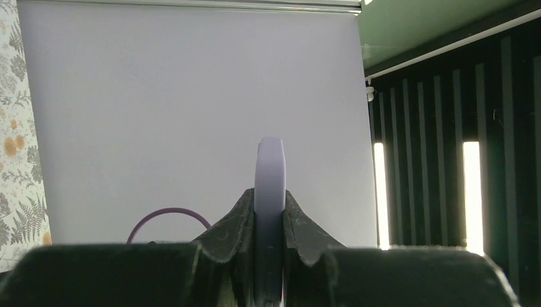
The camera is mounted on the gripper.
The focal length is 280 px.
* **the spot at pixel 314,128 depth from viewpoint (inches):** 35.6
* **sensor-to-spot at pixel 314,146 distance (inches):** 35.6
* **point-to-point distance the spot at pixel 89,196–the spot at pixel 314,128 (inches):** 26.1
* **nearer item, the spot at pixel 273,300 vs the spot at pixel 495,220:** spot at pixel 273,300
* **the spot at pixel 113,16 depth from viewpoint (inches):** 29.6
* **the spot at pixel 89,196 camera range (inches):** 29.2
